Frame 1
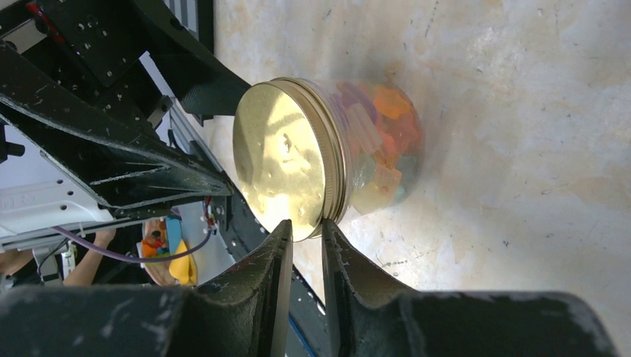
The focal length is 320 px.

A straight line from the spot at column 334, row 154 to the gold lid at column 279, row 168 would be 0.032 m long.
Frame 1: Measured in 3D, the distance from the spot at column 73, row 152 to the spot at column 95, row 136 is 0.030 m.
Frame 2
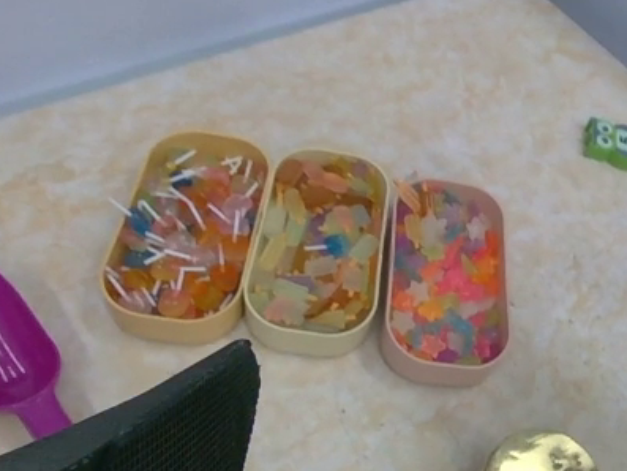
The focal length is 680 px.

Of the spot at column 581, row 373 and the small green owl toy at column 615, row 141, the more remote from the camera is the small green owl toy at column 615, row 141.
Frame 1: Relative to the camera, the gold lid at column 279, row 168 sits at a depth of 0.158 m.
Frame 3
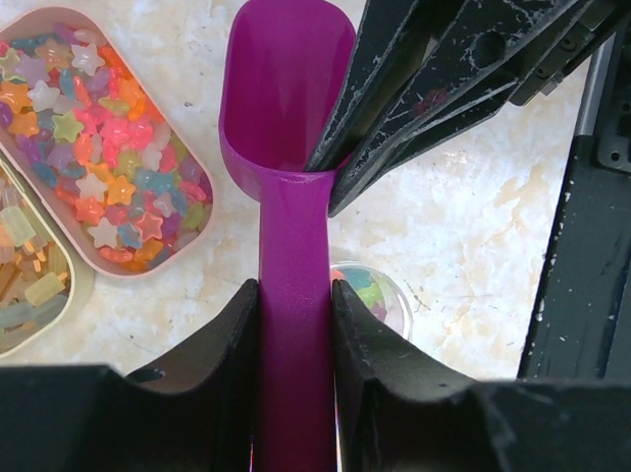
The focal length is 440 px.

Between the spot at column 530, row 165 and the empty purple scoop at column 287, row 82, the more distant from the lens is the spot at column 530, row 165.
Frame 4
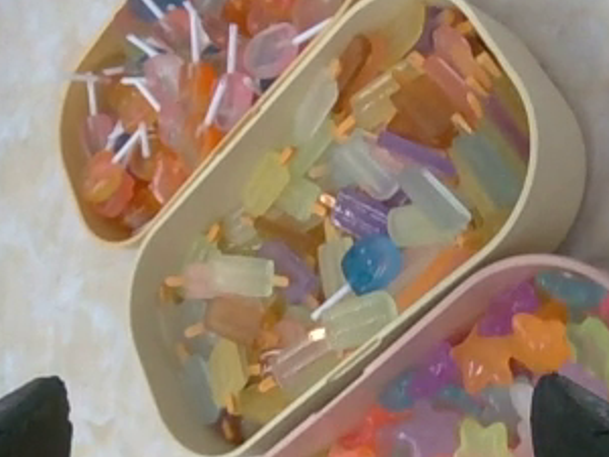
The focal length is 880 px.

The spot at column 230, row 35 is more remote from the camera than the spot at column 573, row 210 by 0.076 m.
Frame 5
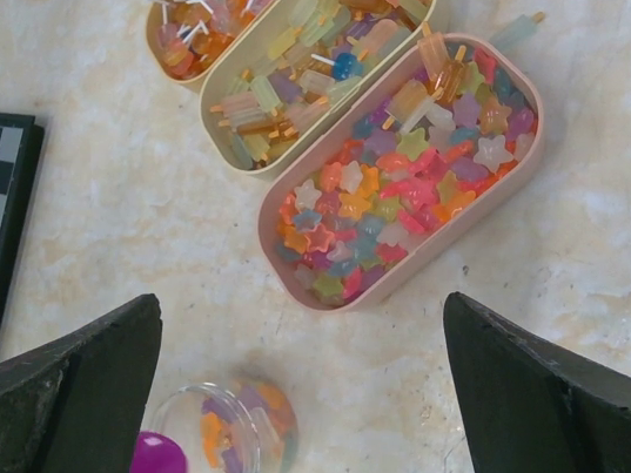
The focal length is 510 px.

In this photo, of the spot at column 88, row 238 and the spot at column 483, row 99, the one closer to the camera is the spot at column 483, row 99.
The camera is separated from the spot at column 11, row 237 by 0.526 m.
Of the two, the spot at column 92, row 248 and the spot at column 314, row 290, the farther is the spot at column 92, row 248.
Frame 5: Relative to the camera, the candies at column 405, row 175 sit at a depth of 0.327 m.
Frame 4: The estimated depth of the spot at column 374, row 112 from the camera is 0.303 m.
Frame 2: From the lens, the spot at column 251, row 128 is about 0.698 m away.
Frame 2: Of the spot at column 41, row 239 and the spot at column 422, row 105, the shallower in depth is the spot at column 41, row 239.
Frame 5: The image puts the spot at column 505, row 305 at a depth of 0.305 m.
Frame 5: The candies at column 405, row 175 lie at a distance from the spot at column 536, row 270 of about 0.098 m.
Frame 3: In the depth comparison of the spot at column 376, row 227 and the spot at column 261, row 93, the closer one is the spot at column 261, row 93.
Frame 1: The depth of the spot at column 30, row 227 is 0.401 m.
